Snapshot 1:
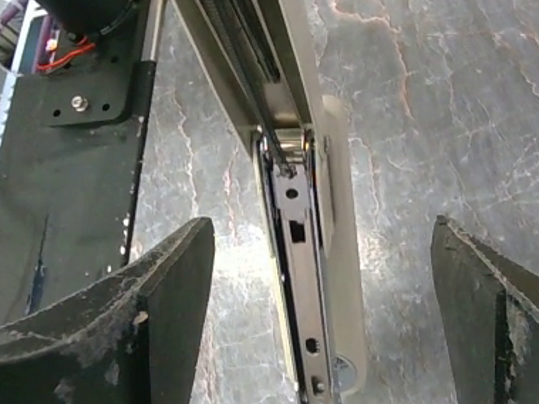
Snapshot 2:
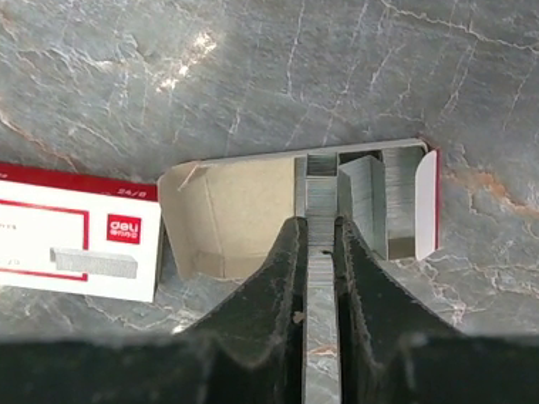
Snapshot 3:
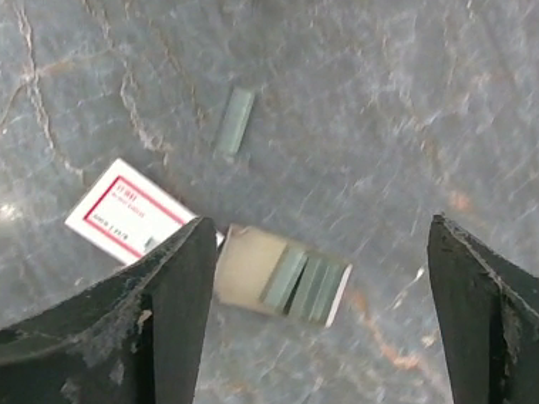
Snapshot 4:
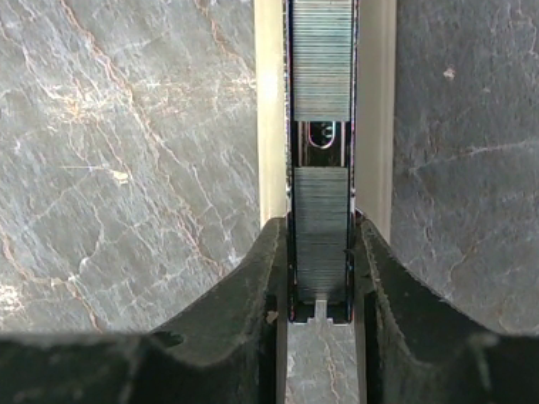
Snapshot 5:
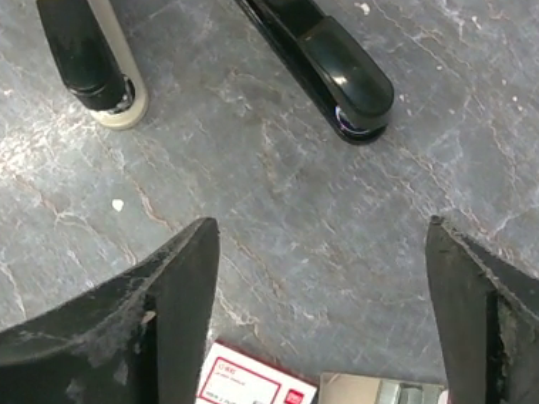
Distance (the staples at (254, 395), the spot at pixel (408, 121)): 0.196 metres.
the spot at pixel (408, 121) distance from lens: 0.356 metres.
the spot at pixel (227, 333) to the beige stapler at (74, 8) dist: 0.209 metres.
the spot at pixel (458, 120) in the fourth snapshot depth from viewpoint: 0.144 metres.
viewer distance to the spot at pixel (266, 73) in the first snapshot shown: 0.130 metres.
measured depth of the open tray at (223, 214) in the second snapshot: 0.180 metres.
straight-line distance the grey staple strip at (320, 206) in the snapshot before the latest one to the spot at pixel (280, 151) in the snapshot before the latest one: 0.035 metres.
